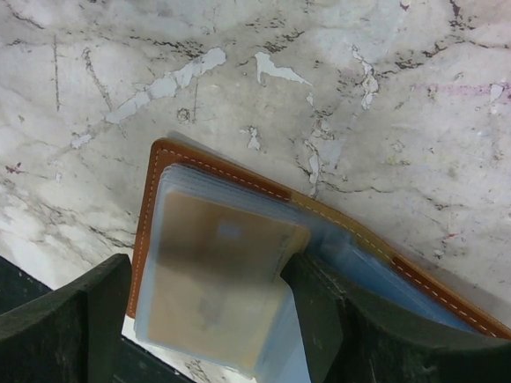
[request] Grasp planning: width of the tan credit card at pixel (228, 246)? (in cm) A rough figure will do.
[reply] It's about 5 centimetres across.
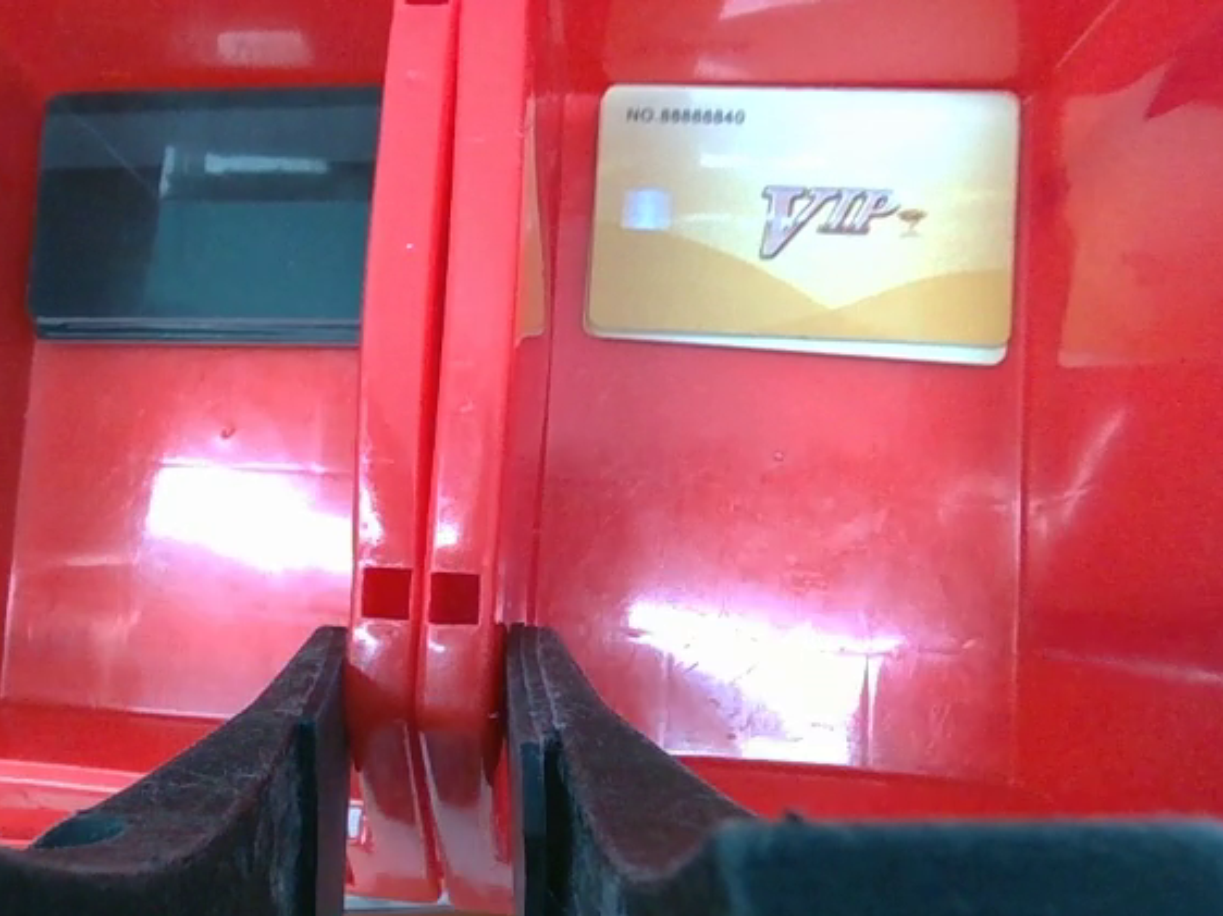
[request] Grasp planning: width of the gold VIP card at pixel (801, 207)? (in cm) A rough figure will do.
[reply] It's about 6 centimetres across.
